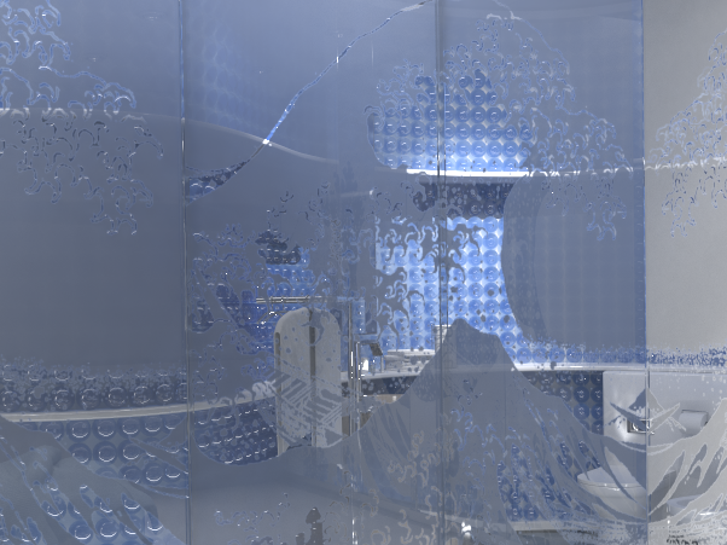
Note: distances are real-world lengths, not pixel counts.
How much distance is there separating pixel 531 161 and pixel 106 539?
2249mm

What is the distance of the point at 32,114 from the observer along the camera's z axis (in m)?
3.44

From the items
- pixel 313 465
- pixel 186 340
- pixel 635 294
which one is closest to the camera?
pixel 186 340

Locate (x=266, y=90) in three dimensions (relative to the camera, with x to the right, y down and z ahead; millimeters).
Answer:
(-350, -651, 3860)

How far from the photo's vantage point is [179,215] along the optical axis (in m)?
3.69

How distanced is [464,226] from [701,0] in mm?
1321

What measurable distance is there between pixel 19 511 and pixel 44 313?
65 centimetres

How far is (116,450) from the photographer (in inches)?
139

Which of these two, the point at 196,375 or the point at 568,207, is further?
the point at 568,207

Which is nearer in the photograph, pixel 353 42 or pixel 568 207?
pixel 353 42

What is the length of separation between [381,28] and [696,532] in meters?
2.39

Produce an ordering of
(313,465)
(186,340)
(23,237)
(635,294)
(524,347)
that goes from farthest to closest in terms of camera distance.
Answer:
1. (635,294)
2. (524,347)
3. (313,465)
4. (186,340)
5. (23,237)

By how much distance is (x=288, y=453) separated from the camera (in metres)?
3.85

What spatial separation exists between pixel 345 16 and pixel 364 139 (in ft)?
1.50

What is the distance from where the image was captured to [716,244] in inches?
172

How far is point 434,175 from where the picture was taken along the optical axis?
4.22 m

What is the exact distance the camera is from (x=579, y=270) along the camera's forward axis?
15.0 ft

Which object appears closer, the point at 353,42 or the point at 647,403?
the point at 353,42

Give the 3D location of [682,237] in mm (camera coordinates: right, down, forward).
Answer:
(1302, -139, 4525)

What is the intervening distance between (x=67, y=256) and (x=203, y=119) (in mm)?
685

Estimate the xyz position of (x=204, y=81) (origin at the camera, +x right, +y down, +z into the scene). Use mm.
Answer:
(-554, -663, 3736)

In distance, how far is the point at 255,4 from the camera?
3.85 meters

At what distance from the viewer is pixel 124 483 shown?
3552 mm
